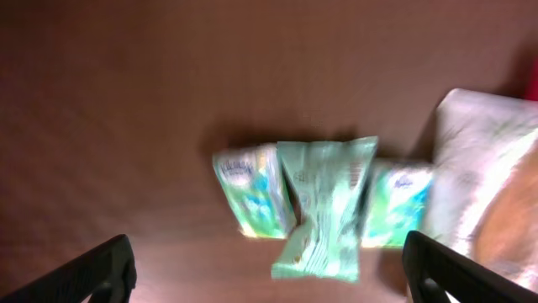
> the depth at the pale green wipes pack located at <325, 165>? (Unit: centimetres) Format: JSON
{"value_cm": 22.0}
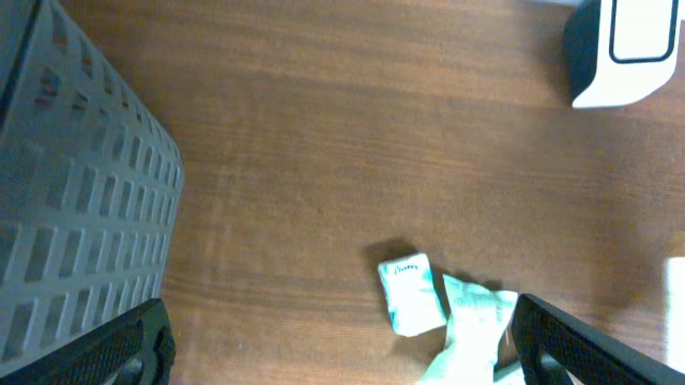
> the depth at the grey perforated plastic bin located at <91, 169>? (Unit: centimetres) Format: JSON
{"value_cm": 21.3}
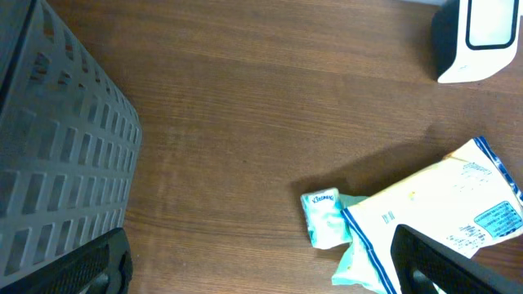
> the depth at the grey perforated plastic bin located at <71, 129>? (Unit: centimetres) Format: JSON
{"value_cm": 20.7}
